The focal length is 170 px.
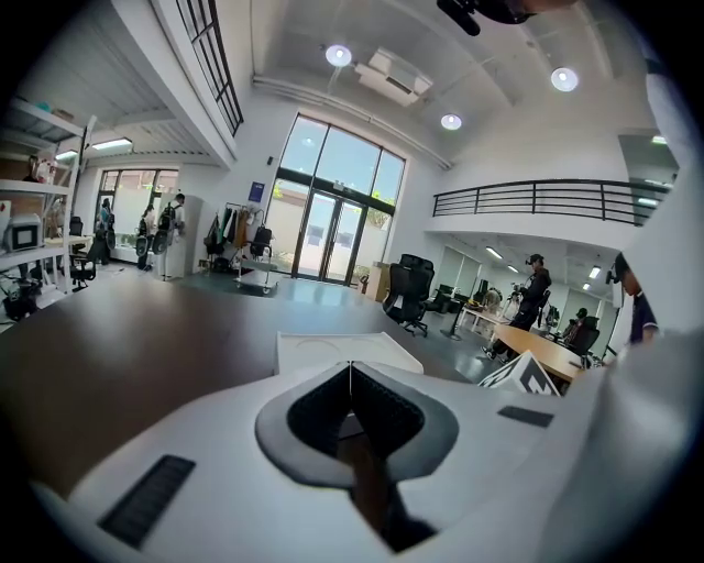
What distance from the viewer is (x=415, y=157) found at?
14.777 feet

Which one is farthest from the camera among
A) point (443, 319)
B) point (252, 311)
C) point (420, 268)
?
point (443, 319)

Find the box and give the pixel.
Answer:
(341, 350)

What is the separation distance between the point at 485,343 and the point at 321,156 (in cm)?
618.2

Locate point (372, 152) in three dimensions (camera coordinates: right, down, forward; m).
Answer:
(0.680, -3.972, 4.341)

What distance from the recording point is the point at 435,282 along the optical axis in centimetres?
589.1

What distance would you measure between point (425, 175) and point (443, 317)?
463.1 centimetres

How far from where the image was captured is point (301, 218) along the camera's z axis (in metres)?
4.166

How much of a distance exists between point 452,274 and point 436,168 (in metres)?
4.096

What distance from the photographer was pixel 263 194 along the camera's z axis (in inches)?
133.33

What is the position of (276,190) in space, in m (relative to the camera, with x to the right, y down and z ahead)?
(-1.891, -2.317, 3.752)

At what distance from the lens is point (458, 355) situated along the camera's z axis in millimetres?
2225

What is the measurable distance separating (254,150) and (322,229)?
105.98 inches

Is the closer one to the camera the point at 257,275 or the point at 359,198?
the point at 257,275

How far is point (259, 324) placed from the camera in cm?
42.9

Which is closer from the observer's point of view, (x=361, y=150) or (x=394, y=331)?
(x=394, y=331)

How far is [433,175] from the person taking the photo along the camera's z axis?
483.2cm

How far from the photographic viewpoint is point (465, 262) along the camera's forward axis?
20.508ft
